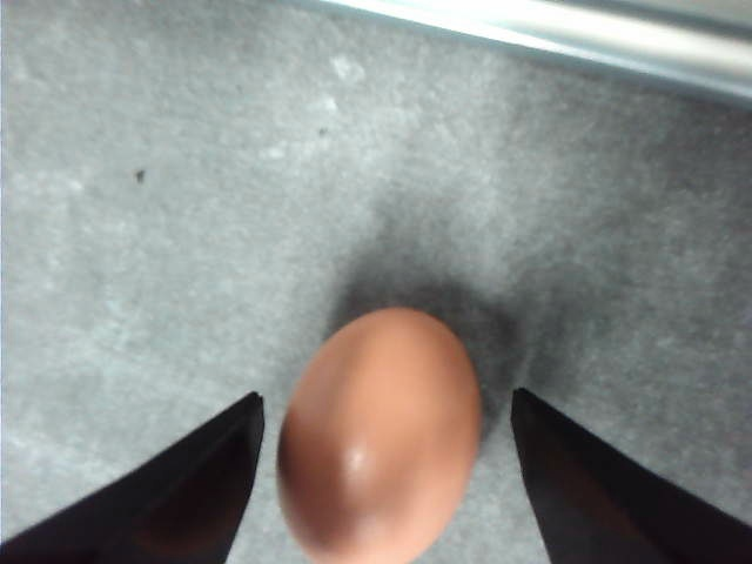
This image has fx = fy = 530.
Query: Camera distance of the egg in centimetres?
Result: 10.3 cm.
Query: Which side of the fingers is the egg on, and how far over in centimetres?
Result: Left: 0.2 cm.
